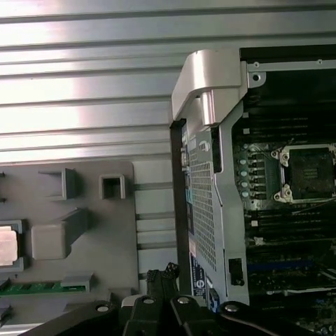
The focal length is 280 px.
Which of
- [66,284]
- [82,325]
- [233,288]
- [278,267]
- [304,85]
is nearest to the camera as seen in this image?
[82,325]

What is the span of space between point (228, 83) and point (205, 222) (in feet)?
0.42

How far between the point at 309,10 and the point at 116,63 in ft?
0.92

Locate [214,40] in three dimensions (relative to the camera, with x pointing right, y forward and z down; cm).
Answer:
(6.4, 39.0, -17.6)

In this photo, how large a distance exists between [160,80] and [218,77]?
0.18 m

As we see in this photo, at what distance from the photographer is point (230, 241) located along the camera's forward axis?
20.8 cm

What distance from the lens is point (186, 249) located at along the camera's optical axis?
1.171 feet

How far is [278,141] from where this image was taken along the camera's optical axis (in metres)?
0.37

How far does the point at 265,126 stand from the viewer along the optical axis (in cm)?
37.1

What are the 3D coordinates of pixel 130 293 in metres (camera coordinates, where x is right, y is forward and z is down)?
(-0.050, 0.354, 0.163)

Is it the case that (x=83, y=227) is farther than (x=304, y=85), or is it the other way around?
(x=83, y=227)

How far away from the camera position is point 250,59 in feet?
0.71

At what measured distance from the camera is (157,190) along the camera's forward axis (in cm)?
37.4

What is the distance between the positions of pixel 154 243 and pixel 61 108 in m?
0.22

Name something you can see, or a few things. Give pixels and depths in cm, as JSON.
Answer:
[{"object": "socket", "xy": [312, 173], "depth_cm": 37.5}, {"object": "tray", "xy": [118, 231], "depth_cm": 36.1}, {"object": "green memory stick", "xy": [34, 286], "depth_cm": 33.5}]

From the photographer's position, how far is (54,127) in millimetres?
363

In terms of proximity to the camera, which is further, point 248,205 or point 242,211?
point 248,205

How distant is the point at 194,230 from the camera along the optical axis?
32.1cm
